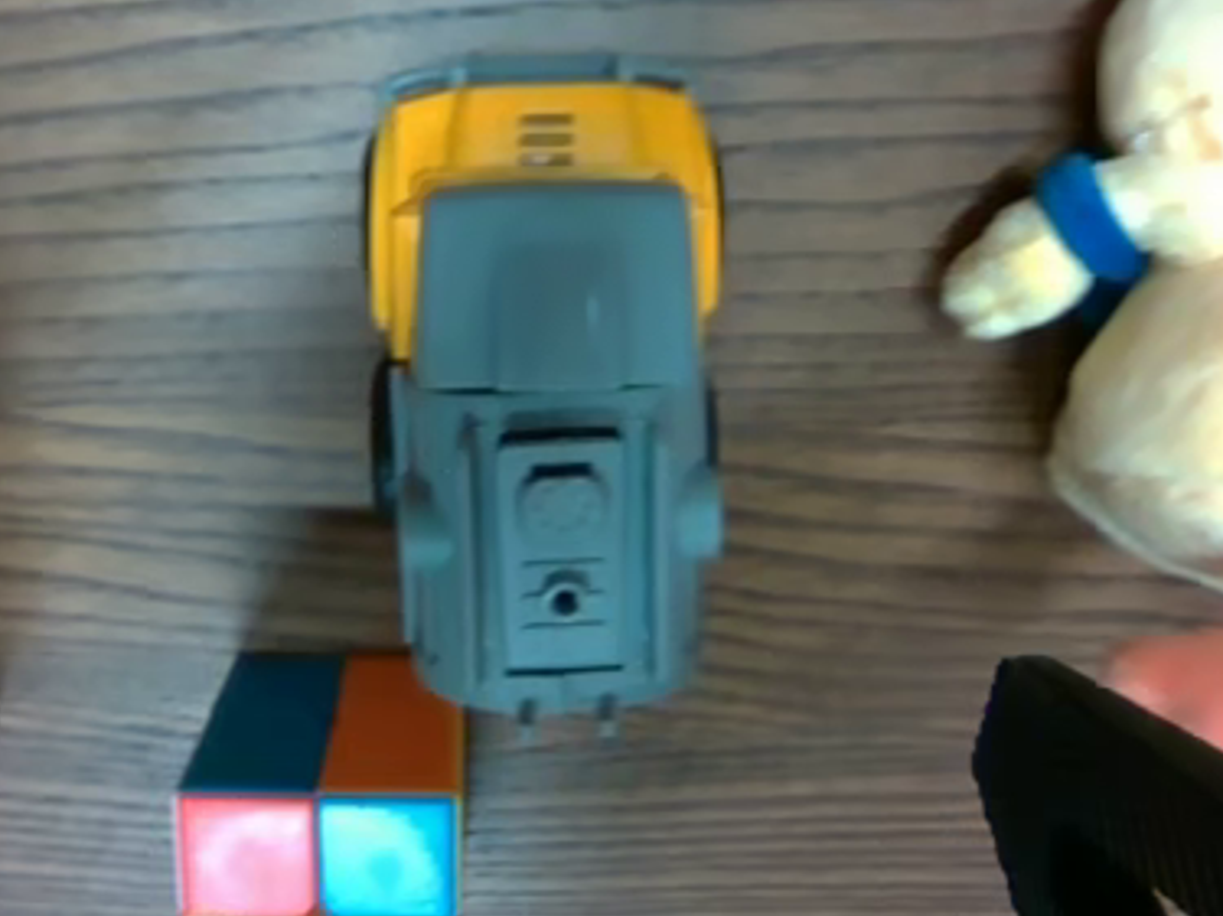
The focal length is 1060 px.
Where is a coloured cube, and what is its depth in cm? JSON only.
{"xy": [321, 787], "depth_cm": 18.5}
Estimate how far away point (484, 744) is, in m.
0.234
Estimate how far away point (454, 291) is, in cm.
14.7
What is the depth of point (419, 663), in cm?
16.7
